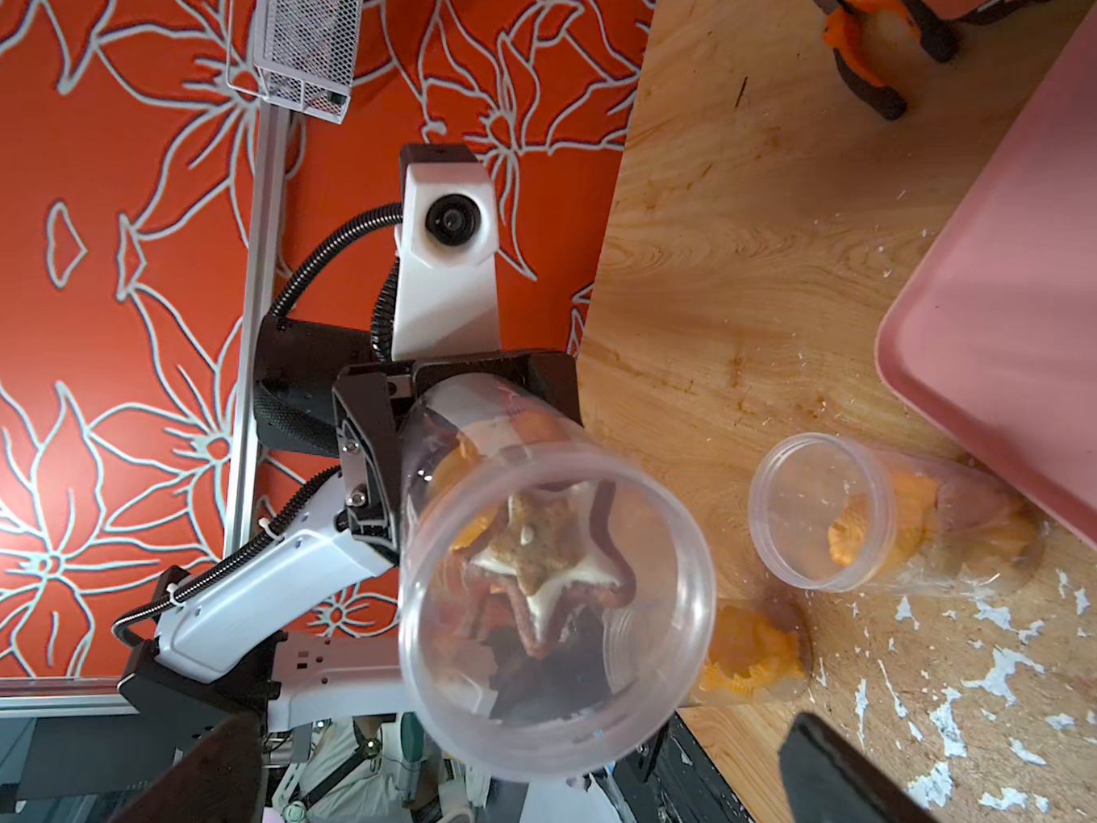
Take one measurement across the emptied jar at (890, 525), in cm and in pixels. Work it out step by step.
Physical size ≈ 13.6 cm
Edges: (750, 499), (1041, 555)
Apparent size = √((1041 − 750)² + (555 − 499)²) = 296 px
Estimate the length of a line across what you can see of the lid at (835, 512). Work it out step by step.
Physical size ≈ 6.3 cm
Edges: (749, 504), (894, 519)
Apparent size = √((894 − 749)² + (519 − 504)²) = 146 px
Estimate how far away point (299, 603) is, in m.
0.39
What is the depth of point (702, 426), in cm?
49.7
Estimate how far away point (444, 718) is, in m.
0.10
